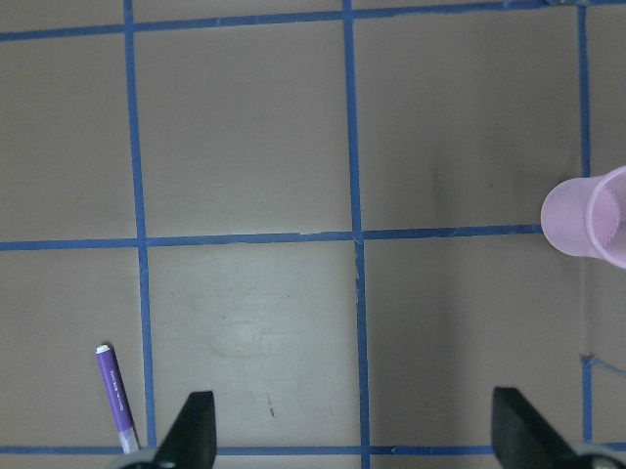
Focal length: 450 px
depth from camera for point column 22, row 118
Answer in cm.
It's 51.0 cm away.
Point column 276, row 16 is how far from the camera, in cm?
49.1 cm, roughly.
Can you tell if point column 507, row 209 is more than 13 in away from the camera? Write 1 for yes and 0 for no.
1
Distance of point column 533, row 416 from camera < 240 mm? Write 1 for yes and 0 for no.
1
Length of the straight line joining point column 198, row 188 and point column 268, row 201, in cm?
About 8.0 cm.
